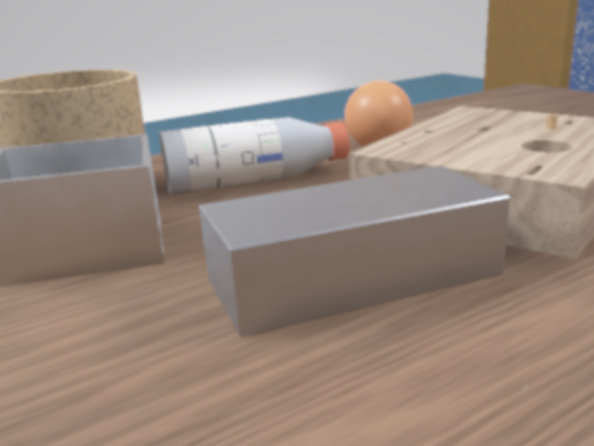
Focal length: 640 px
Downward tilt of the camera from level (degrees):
21
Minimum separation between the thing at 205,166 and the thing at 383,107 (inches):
1.1
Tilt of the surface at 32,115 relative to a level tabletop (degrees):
89
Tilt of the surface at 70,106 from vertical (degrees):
0
